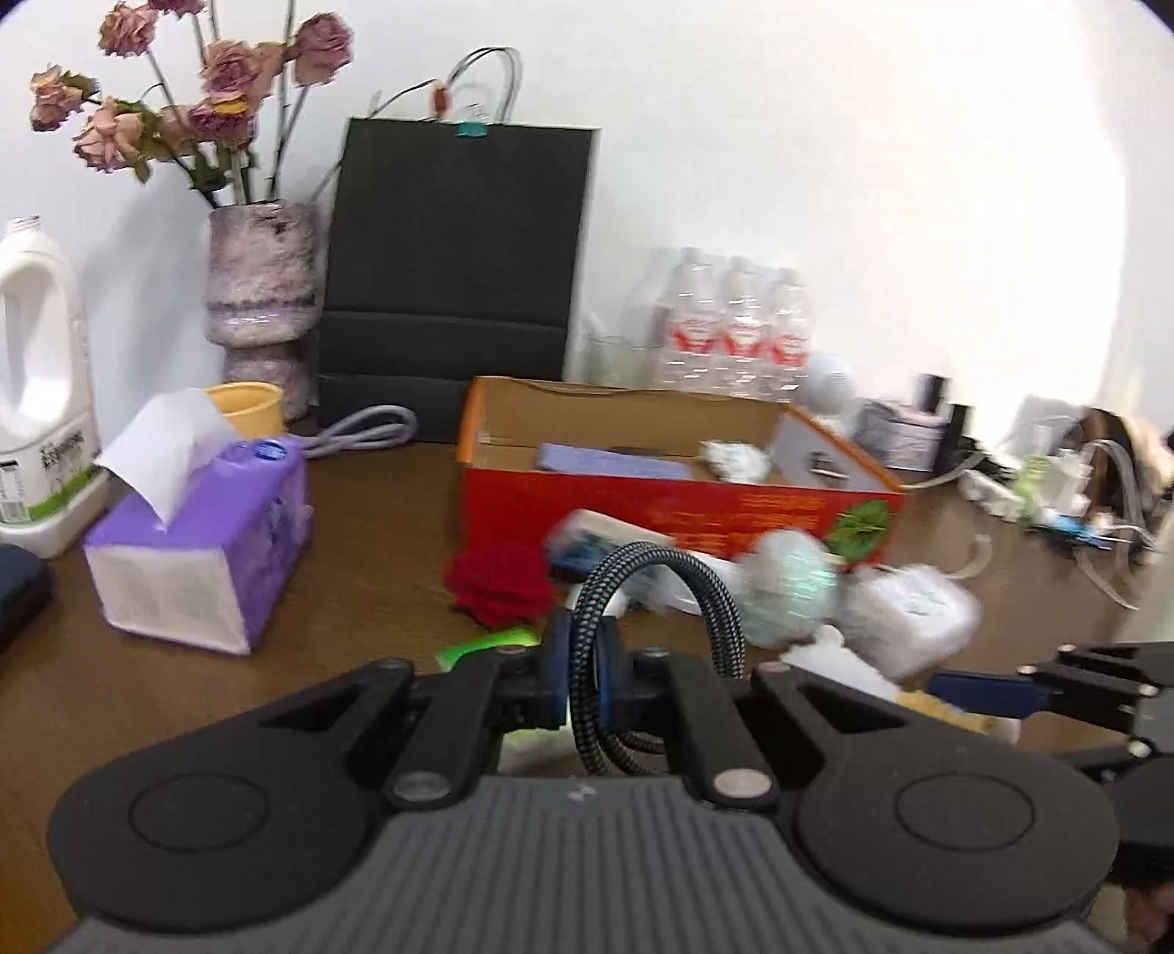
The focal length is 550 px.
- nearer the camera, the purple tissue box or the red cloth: The purple tissue box
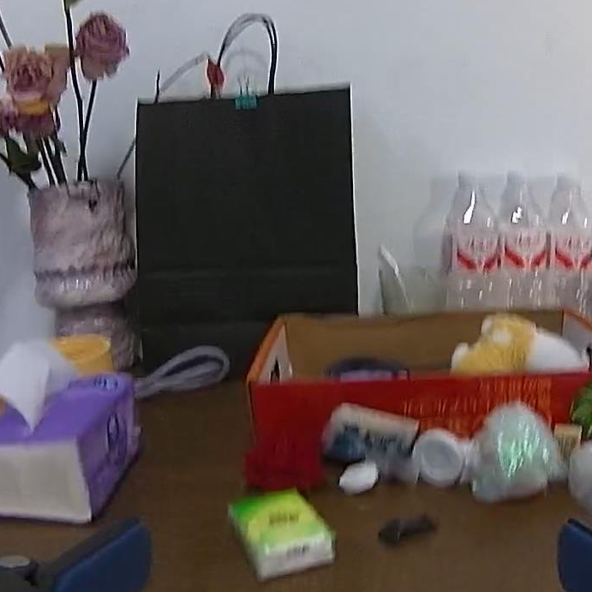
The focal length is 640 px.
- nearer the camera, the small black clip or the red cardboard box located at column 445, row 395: The small black clip
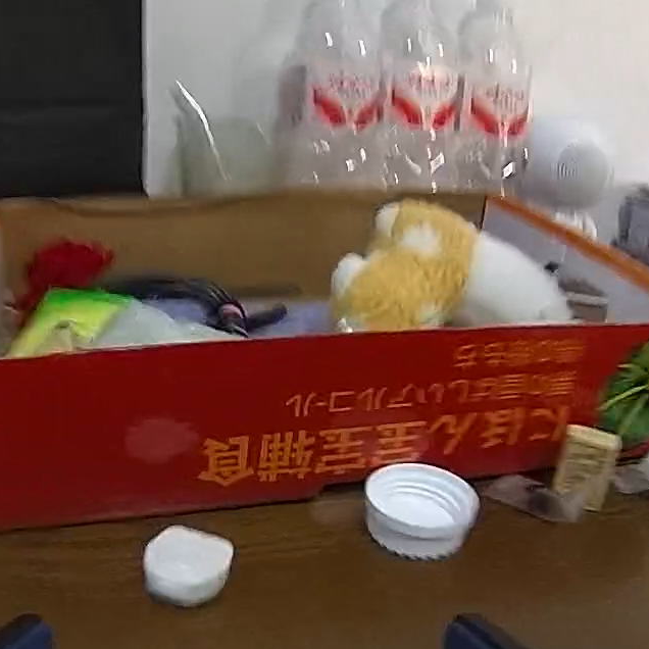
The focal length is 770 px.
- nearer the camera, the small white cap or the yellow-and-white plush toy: The small white cap
